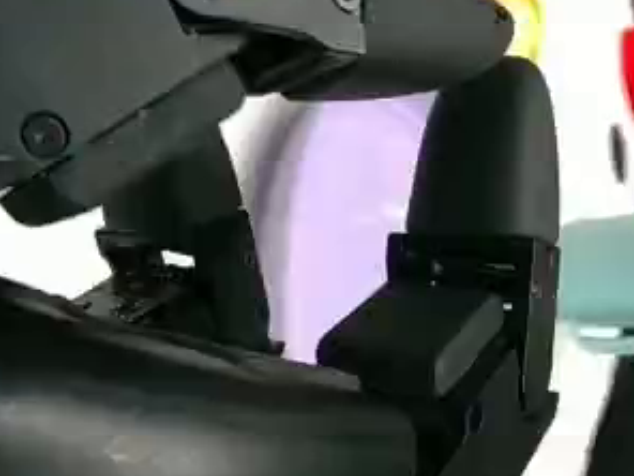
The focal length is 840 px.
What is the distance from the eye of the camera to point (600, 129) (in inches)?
27.45

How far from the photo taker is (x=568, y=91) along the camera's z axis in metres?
0.627

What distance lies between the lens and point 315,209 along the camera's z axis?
0.320 metres

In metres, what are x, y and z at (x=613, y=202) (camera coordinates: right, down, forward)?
(0.262, -0.031, 0.719)

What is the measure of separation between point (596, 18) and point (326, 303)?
0.497m

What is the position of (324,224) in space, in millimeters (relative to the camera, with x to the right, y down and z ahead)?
(3, -5, 326)

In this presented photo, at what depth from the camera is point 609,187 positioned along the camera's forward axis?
70.7cm

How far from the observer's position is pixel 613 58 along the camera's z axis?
74.7cm

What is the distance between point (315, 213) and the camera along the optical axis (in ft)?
1.051

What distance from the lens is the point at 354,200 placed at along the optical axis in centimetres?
34.8

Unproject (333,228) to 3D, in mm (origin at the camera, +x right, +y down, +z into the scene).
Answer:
(7, -4, 334)

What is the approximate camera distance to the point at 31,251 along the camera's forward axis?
23.1 centimetres

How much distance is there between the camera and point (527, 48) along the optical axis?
1.440 feet
